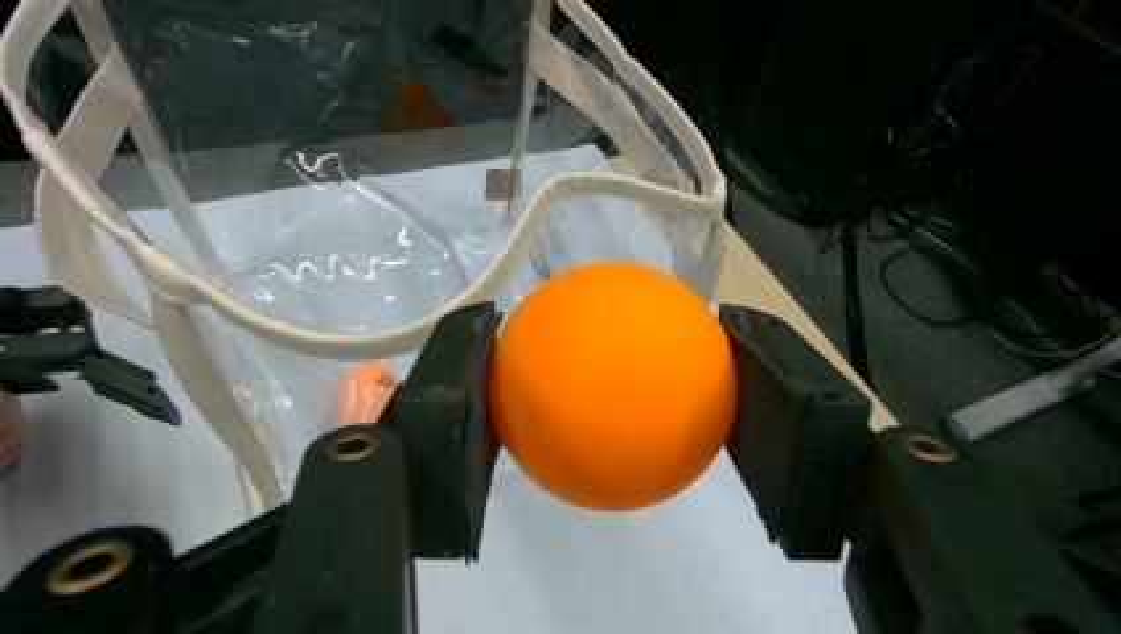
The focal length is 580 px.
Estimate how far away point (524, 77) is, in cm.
40.1
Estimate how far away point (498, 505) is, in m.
0.34
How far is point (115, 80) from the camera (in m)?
0.24
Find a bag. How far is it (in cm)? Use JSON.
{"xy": [411, 151], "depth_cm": 45.1}
